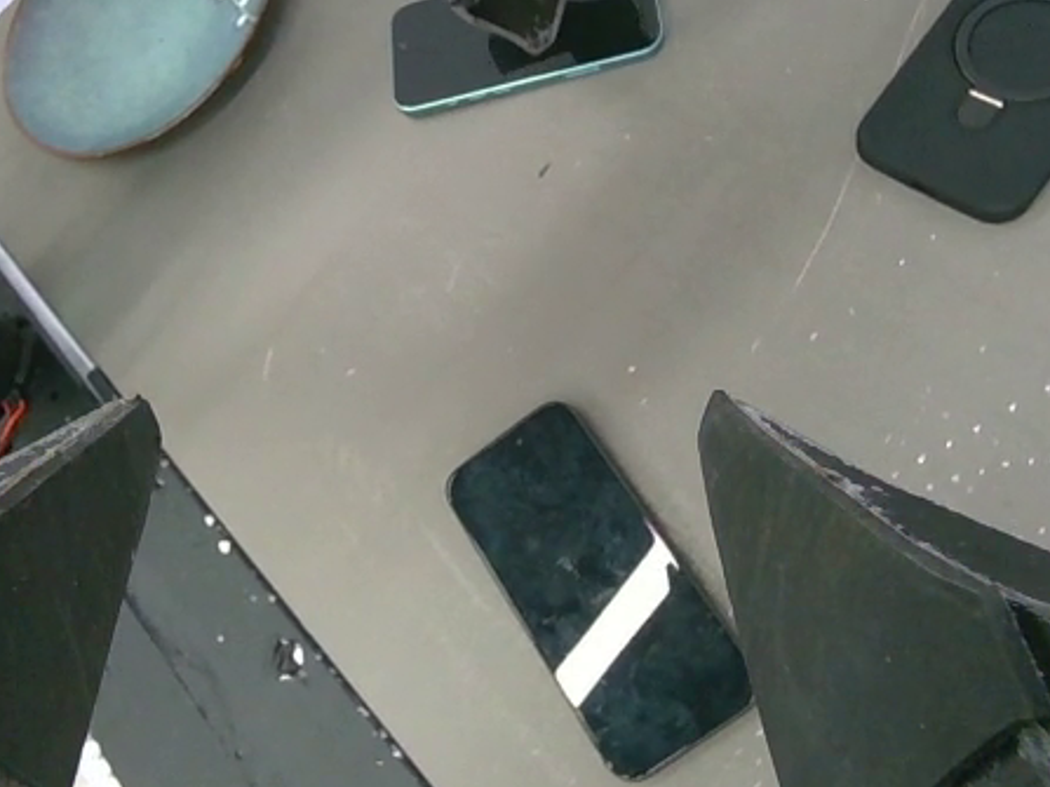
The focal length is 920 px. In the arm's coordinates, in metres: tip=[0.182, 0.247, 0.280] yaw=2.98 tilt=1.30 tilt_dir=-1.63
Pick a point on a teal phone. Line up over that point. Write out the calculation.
Teal phone: at (447, 62)
Going straight down, the gripper lands at: (668, 584)
Offset right in the picture ~ -0.091 m
Offset up in the picture ~ 0.277 m
Picture right, in the arm's axes = (cos(yaw), sin(yaw)) = (cos(2.98), sin(2.98)) = (-0.987, 0.161)
Picture up, in the arm's axes = (-sin(yaw), cos(yaw)) = (-0.161, -0.987)
Move = offset right * picture right + offset up * picture up = -0.091 * (-0.987, 0.161) + 0.277 * (-0.161, -0.987) = (0.045, -0.288) m
New position = tip + move = (0.182, 0.247) + (0.045, -0.288) = (0.227, -0.041) m
Distance to move = sqrt(0.045**2 + (-0.288)**2) = 0.291 m
Already lined up (within 0.02 m)? 0.291 >= 0.02, so no
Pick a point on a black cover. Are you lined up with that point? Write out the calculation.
Black cover: at (980, 116)
Going straight down, the gripper lands at: (668, 584)
Offset right in the picture ~ 0.151 m
Offset up in the picture ~ 0.182 m
Picture right, in the arm's axes = (cos(yaw), sin(yaw)) = (cos(2.98), sin(2.98)) = (-0.987, 0.161)
Picture up, in the arm's axes = (-sin(yaw), cos(yaw)) = (-0.161, -0.987)
Move = offset right * picture right + offset up * picture up = 0.151 * (-0.987, 0.161) + 0.182 * (-0.161, -0.987) = (-0.178, -0.155) m
New position = tip + move = (0.182, 0.247) + (-0.178, -0.155) = (0.004, 0.092) m
Distance to move = sqrt((-0.178)**2 + (-0.155)**2) = 0.236 m
Lined up (within 0.02 m)? 0.236 >= 0.02, so no
